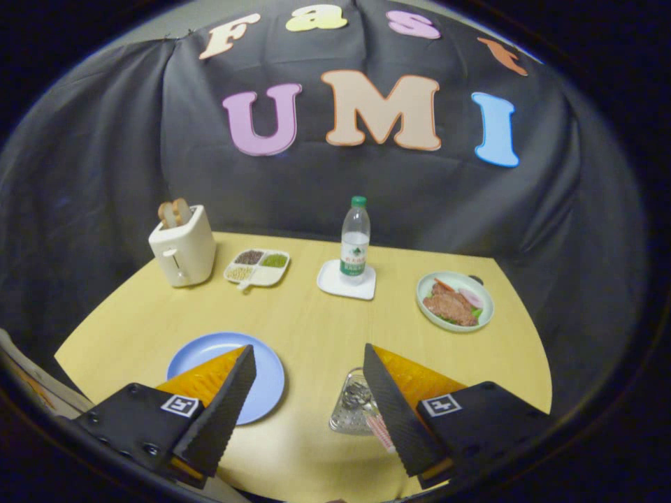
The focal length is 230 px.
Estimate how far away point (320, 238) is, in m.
0.792
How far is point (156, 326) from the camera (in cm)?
40.8
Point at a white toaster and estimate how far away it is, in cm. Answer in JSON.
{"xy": [183, 247], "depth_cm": 47.6}
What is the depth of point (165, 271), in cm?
50.3
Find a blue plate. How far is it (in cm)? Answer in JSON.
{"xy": [266, 381], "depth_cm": 31.4}
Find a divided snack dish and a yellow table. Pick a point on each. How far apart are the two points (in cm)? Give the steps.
Divided snack dish: pixel (257, 267), depth ≈ 59.3 cm
Yellow table: pixel (319, 329), depth ≈ 42.7 cm
Gap in the image plane ≈ 20.8 cm
Depth gap = 59.3 - 42.7 = 16.6 cm
Straight-line distance = √(gap in the image plane² + depth gap²) = √(20.8² + 16.6²) = 26.6 cm
